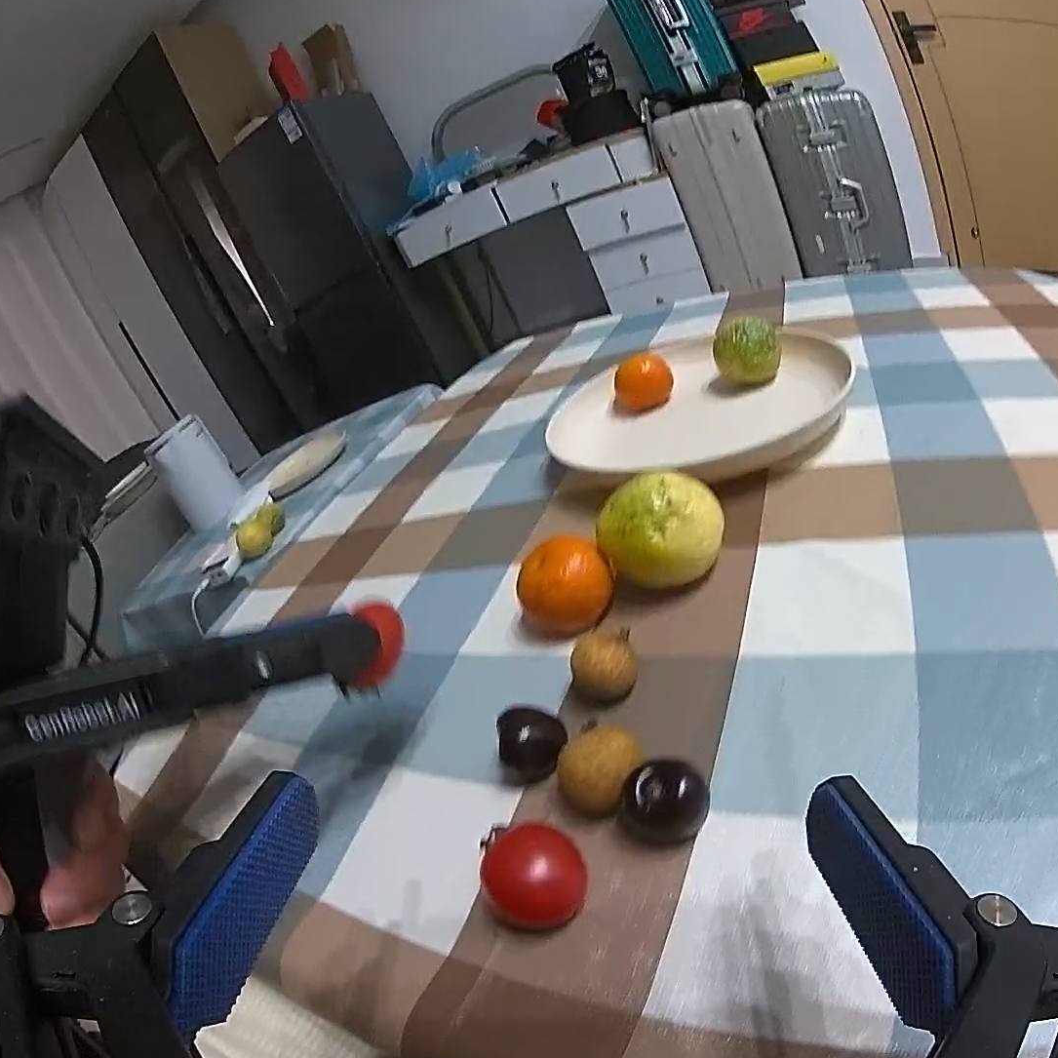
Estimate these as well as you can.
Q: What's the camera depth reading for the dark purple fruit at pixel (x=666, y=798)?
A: The dark purple fruit at pixel (x=666, y=798) is at a depth of 0.157 m.
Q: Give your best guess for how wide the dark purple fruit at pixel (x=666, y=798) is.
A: The real width of the dark purple fruit at pixel (x=666, y=798) is roughly 0.025 m.
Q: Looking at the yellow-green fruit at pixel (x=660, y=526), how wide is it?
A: The span of the yellow-green fruit at pixel (x=660, y=526) from edge to edge is 0.051 m.
